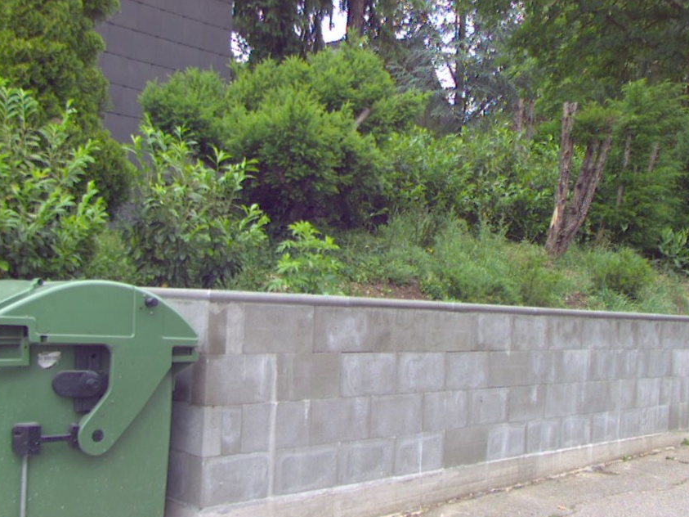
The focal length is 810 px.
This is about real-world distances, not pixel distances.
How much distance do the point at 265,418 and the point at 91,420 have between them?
42.2 inches

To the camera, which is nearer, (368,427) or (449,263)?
(368,427)

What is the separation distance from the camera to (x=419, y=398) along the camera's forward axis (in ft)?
17.0

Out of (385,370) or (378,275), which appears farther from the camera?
(378,275)

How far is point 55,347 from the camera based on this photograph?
3387 millimetres

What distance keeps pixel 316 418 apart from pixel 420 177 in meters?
6.95

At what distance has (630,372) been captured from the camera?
722 cm

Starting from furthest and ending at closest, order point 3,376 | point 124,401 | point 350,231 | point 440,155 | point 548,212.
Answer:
point 548,212 → point 440,155 → point 350,231 → point 124,401 → point 3,376

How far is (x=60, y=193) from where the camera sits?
17.7 ft

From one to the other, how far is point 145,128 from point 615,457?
4635mm

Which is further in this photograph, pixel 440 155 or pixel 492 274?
pixel 440 155

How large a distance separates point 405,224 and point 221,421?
482 cm

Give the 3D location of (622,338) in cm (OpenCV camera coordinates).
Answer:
(233, 66, 708)

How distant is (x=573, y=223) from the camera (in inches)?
462

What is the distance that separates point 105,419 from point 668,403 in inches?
234

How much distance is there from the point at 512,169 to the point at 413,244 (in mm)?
4785

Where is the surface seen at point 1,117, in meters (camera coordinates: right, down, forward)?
(-2.30, -0.91, 5.34)

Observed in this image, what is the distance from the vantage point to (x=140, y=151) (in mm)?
5691

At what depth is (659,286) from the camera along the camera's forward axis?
1187cm

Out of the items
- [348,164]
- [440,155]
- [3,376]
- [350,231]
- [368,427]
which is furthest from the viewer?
[440,155]

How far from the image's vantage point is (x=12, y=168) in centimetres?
493

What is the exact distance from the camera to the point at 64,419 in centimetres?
339

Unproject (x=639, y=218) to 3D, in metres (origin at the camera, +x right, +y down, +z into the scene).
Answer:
(4.54, -0.57, 13.16)
